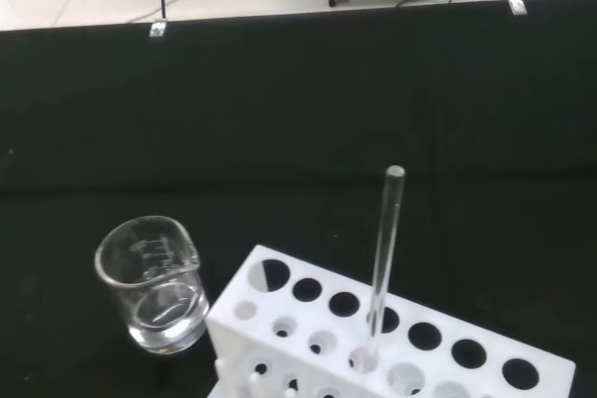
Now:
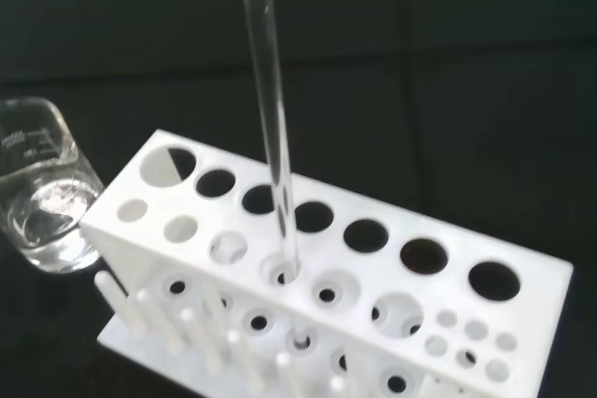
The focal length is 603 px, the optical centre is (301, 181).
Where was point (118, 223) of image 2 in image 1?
[236, 320]
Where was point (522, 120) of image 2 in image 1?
[528, 237]
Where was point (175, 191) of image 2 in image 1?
[277, 296]
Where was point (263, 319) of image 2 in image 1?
[332, 396]
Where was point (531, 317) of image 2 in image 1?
out of view
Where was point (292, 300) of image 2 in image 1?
[374, 386]
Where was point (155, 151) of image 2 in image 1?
[257, 262]
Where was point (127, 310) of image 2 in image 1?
[232, 387]
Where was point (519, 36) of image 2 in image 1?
[522, 165]
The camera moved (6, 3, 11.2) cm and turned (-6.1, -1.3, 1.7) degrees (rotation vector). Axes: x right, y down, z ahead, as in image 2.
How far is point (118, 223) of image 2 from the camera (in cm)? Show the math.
Match in image 1: (236, 320)
Lens distortion: small
Corrected for the turn = (236, 320) rotated by (6.1, 1.3, -1.7) degrees = (254, 255)
Parallax in x = 254 − 118 = 136 px
Pixels from centre = 254 − 301 = -47 px
Depth = (focal length × move right − pixels from centre × move ahead) / parallax = (603 × 6 − (-47) × 11.2) / 136 = (3618 − (-526.4)) / 136 = 4144.4 / 136 = 30.5 cm
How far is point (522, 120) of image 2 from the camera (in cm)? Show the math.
Match in image 1: (528, 237)
Lens distortion: small
Corrected for the turn = (528, 237) rotated by (6.1, 1.3, -1.7) degrees = (544, 166)
Parallax in y = 166 − 120 = 46 px
Pixels from centre = 166 − 181 = -15 px
Depth = (focal length × move down − pixels from centre × move ahead) / parallax = (603 × 3 − (-15) × 11.2) / 46 = (1809 − (-168)) / 46 = 1977 / 46 = 43.0 cm
